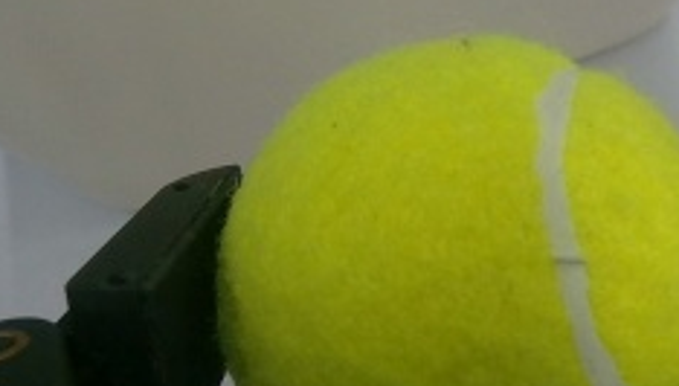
Question: Which of the point at (355,259) and the point at (471,33) is at the front, depth-wise? Tell me briefly.
Answer: The closer one is the point at (355,259).

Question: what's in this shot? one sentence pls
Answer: A close-up of a yellow-green tennis ball with a dark gripper finger at its left side, against a pale background.

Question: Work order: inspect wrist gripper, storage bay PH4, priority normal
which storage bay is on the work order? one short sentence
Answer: The storage bay is PH4.

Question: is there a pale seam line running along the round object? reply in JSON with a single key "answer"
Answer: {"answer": "yes"}

Question: Could you tell me how far apart the yellow-green tennis ball at (483,294) and the point at (166,94) really are in millimeters? Tell me briefly.
Answer: About 132 mm.

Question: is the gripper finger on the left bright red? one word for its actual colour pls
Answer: Black

Question: Estimate the camera's range to the yellow-green tennis ball at (483,294). I need it in millimeters. Tell me briefly.
Answer: About 66 mm.

Question: From the camera, how far is the point at (239,4) in millimeters? Tell me briefly.
Answer: Maybe 153 mm.

